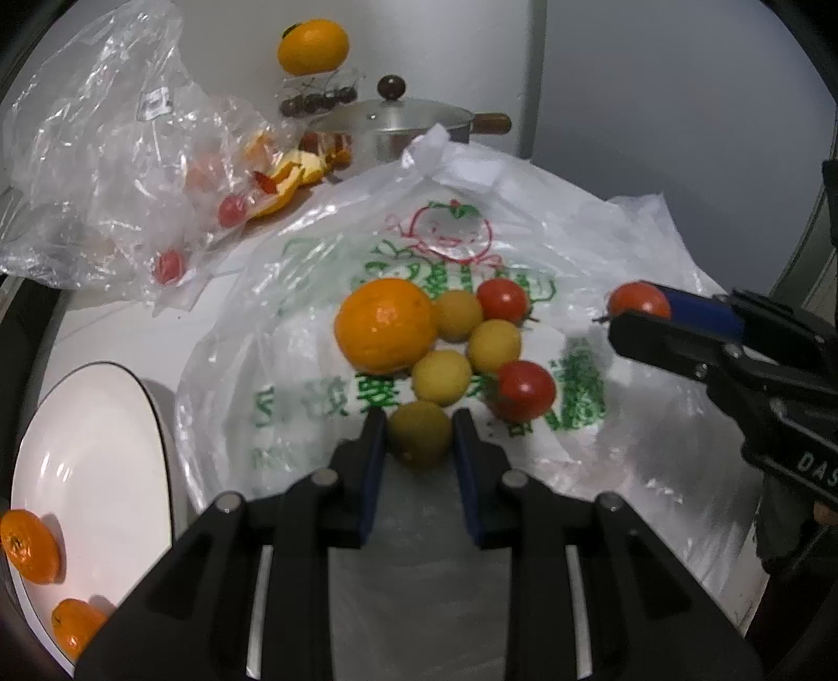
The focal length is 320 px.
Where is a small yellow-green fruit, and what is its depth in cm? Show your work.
Pixel: (420, 431)
Edge pixels: (400, 406), (442, 457)
Size in pixels = √((442 − 400)² + (457 − 406)²) = 66 px
Physical size ≈ 2.4 cm
Depth = focal length × physical size / size in pixels = 320 × 2.4 / 66 = 11.6 cm
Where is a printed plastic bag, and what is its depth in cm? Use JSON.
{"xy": [524, 220], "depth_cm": 18.2}
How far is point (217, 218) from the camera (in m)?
0.208
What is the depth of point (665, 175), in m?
0.311
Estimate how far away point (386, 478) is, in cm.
11.9
